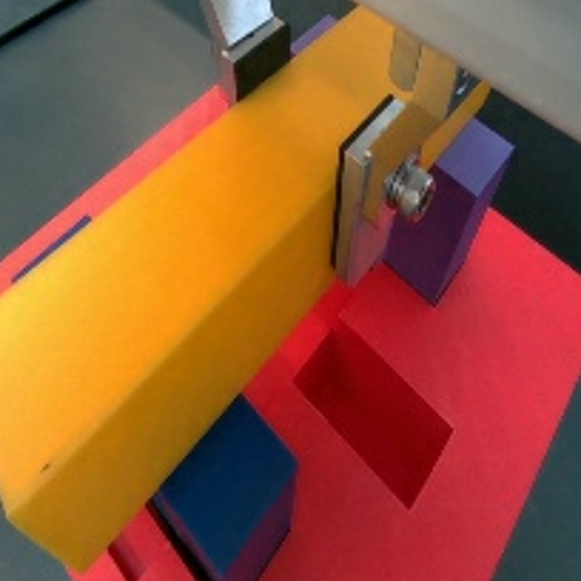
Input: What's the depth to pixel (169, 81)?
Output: 36.2 cm
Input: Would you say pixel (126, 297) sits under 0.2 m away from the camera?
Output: yep
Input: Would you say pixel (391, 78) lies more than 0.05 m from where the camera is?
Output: yep
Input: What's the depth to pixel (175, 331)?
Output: 9.1 cm
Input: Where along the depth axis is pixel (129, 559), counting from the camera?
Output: 16.7 cm
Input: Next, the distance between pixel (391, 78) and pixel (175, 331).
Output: 8.0 cm
